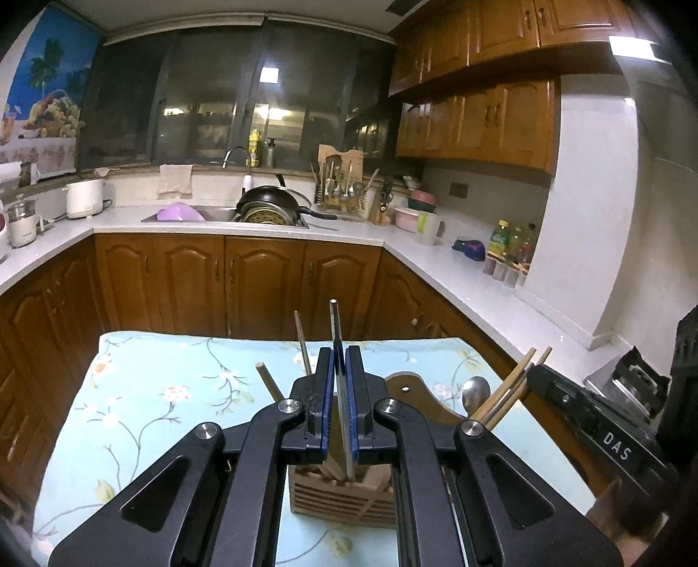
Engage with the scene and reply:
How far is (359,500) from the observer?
0.17 m

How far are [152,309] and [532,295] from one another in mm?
1625

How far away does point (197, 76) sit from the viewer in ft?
3.98

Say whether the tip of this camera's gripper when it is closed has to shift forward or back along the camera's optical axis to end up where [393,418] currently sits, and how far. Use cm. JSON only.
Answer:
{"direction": "back", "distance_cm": 5.6}

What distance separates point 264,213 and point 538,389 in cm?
118.8

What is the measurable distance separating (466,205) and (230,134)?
1.53 m

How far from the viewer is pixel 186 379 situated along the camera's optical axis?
360 mm

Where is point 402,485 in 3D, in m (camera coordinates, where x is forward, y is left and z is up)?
(0.051, -0.016, -0.049)

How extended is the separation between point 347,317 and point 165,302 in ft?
3.03

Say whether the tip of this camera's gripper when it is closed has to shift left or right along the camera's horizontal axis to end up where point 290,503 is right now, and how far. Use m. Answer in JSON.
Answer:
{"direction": "left", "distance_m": 0.045}

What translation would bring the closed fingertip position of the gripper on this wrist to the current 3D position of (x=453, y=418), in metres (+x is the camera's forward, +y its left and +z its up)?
(0.070, -0.103, -0.082)

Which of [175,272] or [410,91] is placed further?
[410,91]

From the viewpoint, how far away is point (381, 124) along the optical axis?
1.65 meters

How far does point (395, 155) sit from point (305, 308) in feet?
3.90

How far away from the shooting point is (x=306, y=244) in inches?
45.61

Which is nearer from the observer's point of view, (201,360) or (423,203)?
(201,360)

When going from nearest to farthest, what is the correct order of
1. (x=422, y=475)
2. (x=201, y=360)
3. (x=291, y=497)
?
(x=422, y=475) → (x=291, y=497) → (x=201, y=360)

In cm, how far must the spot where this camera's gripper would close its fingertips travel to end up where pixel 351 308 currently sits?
122.4

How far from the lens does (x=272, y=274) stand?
118.1 centimetres

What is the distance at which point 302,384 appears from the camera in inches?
3.85

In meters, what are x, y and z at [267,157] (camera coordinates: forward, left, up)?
(1.474, 0.422, 0.785)

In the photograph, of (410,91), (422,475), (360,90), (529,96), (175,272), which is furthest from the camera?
(360,90)

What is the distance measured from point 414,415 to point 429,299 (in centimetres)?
84.0

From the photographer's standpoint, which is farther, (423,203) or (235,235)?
(423,203)

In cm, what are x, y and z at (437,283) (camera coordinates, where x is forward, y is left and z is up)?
(82.1, -32.5, 0.9)

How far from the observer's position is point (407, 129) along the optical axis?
1.49 metres

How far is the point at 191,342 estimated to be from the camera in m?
0.44
